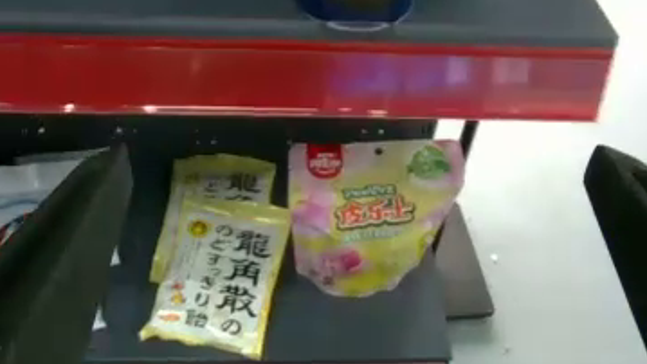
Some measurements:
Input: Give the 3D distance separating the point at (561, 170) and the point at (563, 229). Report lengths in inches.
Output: Approximately 7.3 in.
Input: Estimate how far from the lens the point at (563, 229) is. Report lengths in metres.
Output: Approximately 1.342 m.
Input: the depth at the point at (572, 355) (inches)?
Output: Approximately 45.3 in.
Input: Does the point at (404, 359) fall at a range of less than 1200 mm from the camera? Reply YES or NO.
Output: YES.
